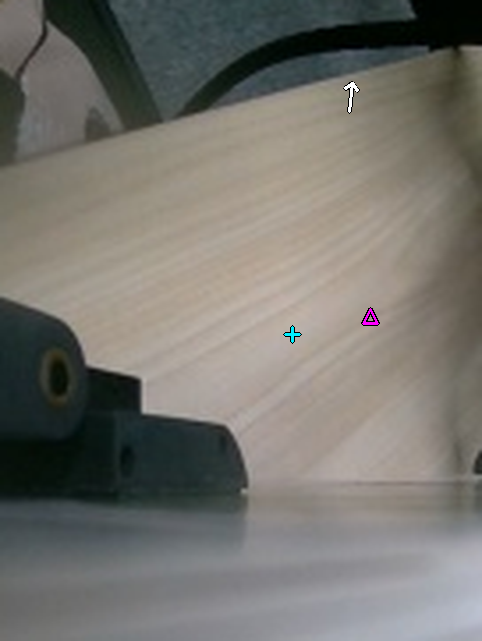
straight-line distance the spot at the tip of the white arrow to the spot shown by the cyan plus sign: 115 millimetres
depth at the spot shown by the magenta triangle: 273 millimetres
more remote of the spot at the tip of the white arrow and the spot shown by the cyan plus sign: the spot at the tip of the white arrow
